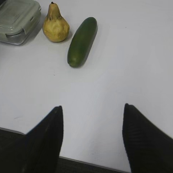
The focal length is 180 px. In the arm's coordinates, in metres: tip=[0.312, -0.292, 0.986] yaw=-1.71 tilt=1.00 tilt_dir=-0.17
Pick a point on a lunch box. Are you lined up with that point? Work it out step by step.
Lunch box: at (12, 20)
Going straight down, the gripper lands at: (87, 164)
Offset right in the picture ~ -0.183 m
Offset up in the picture ~ 0.320 m
Picture right, in the arm's axes = (cos(yaw), sin(yaw)) = (cos(-1.71), sin(-1.71)) = (-0.139, -0.990)
Picture up, in the arm's axes = (-sin(yaw), cos(yaw)) = (0.990, -0.139)
Move = offset right * picture right + offset up * picture up = -0.183 * (-0.139, -0.990) + 0.320 * (0.990, -0.139) = (0.342, 0.137) m
Goal = tip + move = (0.312, -0.292) + (0.342, 0.137) = (0.654, -0.155) m
Distance to move = sqrt(0.342**2 + 0.137**2) = 0.368 m
Lined up (within 0.02 m)? 0.368 >= 0.02, so no
